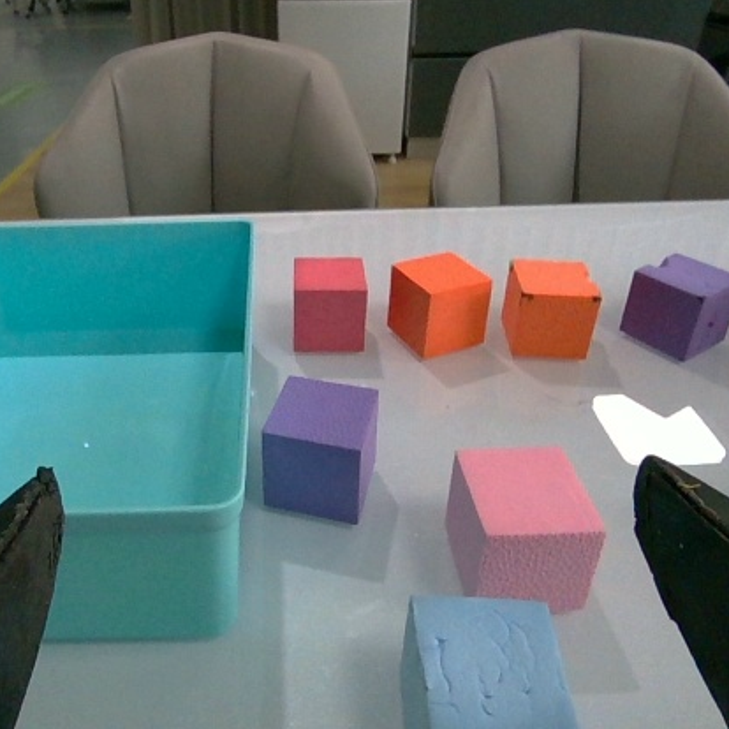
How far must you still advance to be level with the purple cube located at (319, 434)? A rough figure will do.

23 cm from the fingertips.

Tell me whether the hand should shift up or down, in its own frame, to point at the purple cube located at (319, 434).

You'd move down.

